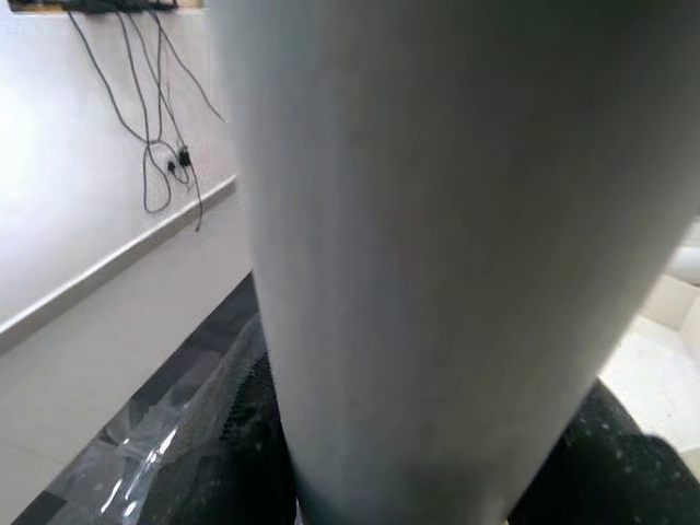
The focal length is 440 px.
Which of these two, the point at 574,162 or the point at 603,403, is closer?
the point at 574,162

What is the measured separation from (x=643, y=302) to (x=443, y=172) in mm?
34

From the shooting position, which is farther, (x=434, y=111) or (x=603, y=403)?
(x=603, y=403)

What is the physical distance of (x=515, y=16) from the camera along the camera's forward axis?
0.131 ft

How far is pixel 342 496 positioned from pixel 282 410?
14 millimetres

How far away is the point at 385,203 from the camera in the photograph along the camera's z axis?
4.8 centimetres

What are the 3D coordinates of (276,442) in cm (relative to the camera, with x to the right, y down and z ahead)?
(-1.0, 2.5, 6.3)

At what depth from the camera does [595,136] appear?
0.043 metres

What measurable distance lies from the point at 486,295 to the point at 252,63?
3.6 centimetres

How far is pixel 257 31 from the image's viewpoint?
0.046 m

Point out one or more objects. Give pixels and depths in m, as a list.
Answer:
- leg [438,242]: 0.049 m

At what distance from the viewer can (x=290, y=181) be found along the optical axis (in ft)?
0.165

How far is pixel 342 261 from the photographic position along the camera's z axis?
0.052 metres

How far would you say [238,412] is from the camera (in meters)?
0.062

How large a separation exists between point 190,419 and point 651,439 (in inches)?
2.55

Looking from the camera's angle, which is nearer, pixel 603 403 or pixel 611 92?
pixel 611 92

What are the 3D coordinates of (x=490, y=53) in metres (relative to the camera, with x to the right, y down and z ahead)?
(0.013, -0.019, 0.041)

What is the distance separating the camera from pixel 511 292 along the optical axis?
0.167 ft
